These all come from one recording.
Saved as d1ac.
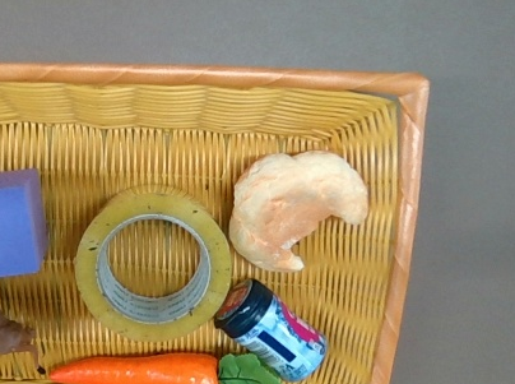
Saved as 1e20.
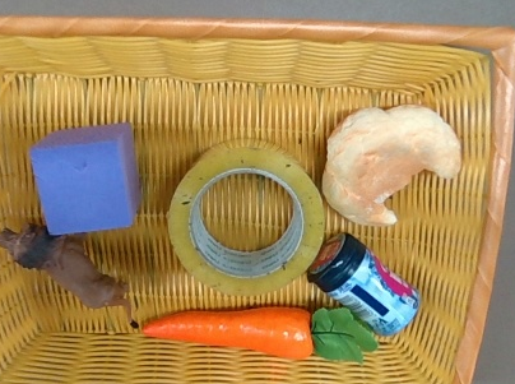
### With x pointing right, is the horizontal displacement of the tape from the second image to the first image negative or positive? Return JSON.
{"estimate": "negative"}

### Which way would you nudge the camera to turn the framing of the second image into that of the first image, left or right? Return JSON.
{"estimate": "right"}

